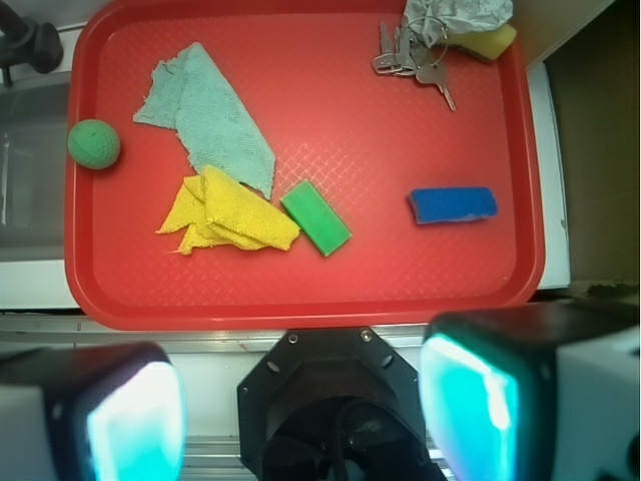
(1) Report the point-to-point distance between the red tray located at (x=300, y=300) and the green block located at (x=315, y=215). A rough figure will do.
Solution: Roughly 72 mm.
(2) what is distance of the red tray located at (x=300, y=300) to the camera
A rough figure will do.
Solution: Roughly 278 mm.
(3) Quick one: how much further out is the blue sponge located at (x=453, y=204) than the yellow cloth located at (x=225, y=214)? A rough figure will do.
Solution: Roughly 38 mm.
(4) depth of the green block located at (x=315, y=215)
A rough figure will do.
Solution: Roughly 267 mm.
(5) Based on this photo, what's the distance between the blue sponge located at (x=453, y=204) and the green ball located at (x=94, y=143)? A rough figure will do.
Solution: Roughly 291 mm.
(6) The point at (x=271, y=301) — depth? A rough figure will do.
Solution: Roughly 277 mm.
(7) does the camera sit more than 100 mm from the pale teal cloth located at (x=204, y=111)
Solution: Yes.
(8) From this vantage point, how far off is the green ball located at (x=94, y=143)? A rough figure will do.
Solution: Roughly 243 mm.
